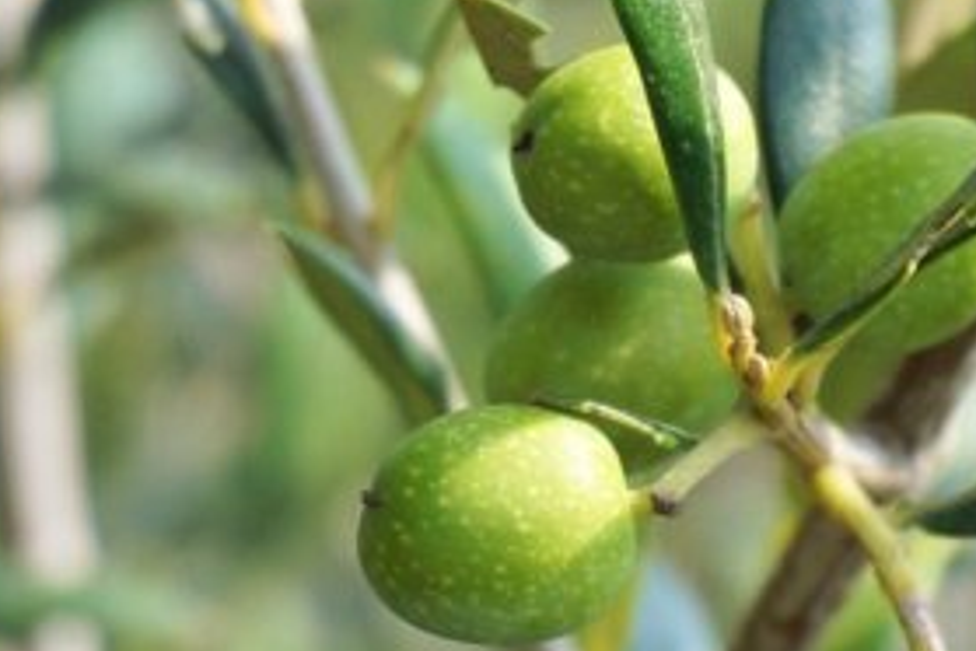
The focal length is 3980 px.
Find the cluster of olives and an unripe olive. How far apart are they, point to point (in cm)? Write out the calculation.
Cluster of olives: at (641, 348), depth ≈ 28.0 cm
Unripe olive: at (501, 526), depth ≈ 26.4 cm
Offset across the image ≈ 1.6 cm
Depth offset = 28.0 - 26.4 = 1.6 cm
Distance = sqrt(offset across the image^2 + depth offset^2) = sqrt(1.6^2 + 1.6^2) = 2.3 cm
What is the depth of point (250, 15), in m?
0.334
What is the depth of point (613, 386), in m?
0.280
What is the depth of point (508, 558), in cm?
26.4
